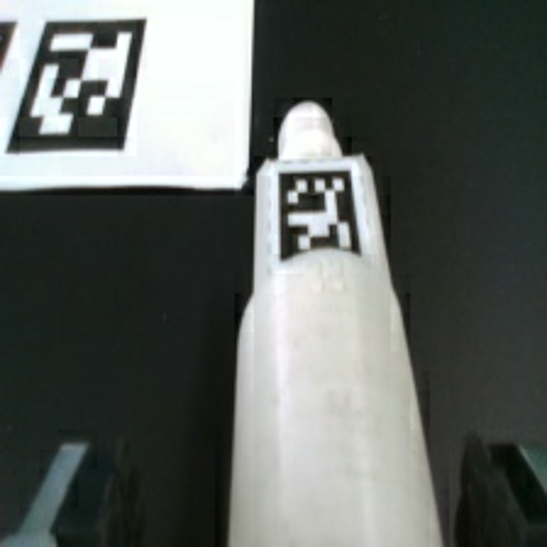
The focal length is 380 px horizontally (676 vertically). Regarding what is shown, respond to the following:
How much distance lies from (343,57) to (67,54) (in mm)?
120

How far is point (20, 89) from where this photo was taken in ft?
0.530

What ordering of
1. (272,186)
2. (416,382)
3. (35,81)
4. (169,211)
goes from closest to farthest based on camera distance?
(272,186) < (416,382) < (169,211) < (35,81)

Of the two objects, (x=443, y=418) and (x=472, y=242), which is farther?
(x=472, y=242)

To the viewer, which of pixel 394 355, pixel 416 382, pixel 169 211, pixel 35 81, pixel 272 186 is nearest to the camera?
pixel 394 355

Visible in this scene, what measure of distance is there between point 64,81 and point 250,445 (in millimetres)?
138

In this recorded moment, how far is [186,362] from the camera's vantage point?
122 mm

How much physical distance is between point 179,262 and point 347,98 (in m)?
0.079

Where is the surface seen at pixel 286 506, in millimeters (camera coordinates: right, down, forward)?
(2, 23, 66)

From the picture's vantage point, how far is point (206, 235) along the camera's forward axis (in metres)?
0.138

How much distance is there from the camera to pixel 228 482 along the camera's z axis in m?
0.109

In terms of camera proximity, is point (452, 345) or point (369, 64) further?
point (369, 64)

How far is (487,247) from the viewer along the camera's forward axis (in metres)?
0.136

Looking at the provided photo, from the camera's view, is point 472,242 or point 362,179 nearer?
point 362,179

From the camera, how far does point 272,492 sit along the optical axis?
0.068m

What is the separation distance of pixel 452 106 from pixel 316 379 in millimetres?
119

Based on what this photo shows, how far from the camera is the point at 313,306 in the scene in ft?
0.259

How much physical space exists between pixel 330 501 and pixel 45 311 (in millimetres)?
108

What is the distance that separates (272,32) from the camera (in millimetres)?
175

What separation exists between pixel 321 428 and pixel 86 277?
0.322 feet

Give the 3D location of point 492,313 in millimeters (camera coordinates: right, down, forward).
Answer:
(70, 8, 127)

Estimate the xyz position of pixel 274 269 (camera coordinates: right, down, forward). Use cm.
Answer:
(-0.1, 0.0, 8.7)

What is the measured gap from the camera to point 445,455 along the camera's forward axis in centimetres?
11.2
